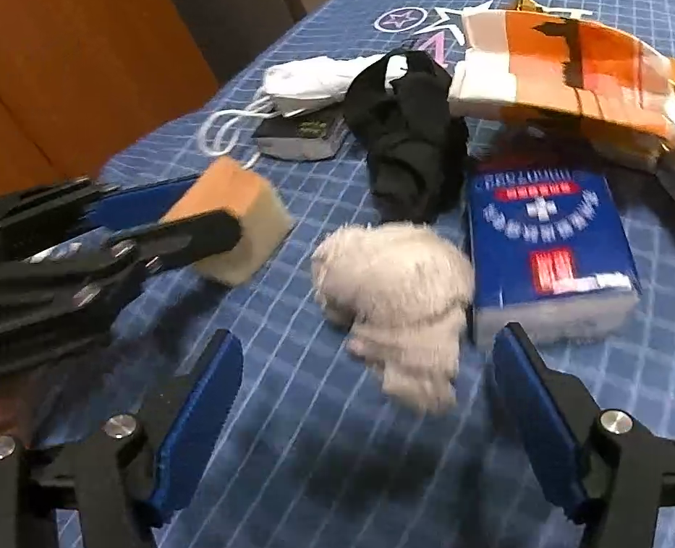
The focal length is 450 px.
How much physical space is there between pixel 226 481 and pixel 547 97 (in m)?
0.172

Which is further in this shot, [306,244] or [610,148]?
[306,244]

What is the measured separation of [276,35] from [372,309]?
0.895 meters

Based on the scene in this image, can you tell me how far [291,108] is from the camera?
0.697 ft

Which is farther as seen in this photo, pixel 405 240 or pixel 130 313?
pixel 130 313

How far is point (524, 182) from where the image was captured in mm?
138

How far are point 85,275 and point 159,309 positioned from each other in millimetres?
75

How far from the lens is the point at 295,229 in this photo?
195 millimetres

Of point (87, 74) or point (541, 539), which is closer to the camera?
point (541, 539)

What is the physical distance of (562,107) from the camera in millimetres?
124

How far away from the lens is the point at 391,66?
0.578 feet

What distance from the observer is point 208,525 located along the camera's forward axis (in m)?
0.134

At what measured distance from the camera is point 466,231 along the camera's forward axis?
0.520 ft

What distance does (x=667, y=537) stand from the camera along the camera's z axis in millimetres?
82

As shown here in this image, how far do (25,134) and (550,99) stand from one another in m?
0.821

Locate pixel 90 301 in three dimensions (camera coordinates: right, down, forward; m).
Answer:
(-0.078, 0.010, 0.125)

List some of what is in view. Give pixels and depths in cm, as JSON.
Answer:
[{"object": "blue tissue pack", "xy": [547, 241], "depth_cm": 12.3}, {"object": "orange-and-white paper bag", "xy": [569, 75], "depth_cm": 13.5}, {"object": "grey rag ball", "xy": [402, 306], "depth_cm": 12.5}]

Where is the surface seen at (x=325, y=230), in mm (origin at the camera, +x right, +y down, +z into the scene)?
(-5, -18, 188)
